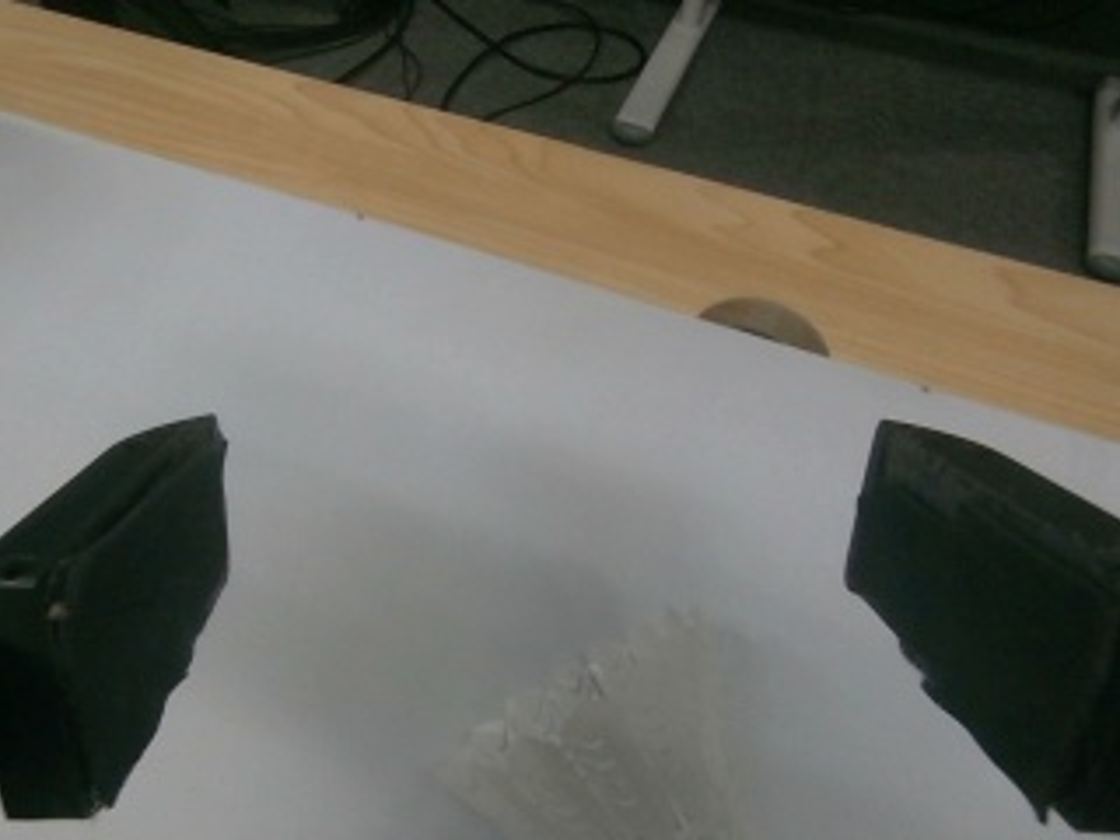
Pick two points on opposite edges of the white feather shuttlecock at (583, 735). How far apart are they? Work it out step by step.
Real size ≈ 6.6 cm
Edge pixels: (457, 749), (721, 721)
Size in pixels = √((721 − 457)² + (749 − 721)²) = 265 px
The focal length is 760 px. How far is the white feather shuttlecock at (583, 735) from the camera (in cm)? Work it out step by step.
Distance from the camera = focal length × real size / size in pixels = 760 × 6.6 / 265 = 18.9 cm
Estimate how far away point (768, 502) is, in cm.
22.0
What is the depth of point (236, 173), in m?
0.330
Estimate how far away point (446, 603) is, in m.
0.203
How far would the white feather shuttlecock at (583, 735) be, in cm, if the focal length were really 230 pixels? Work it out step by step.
Distance from the camera = focal length × real size / size in pixels = 230 × 6.6 / 265 = 5.7 cm
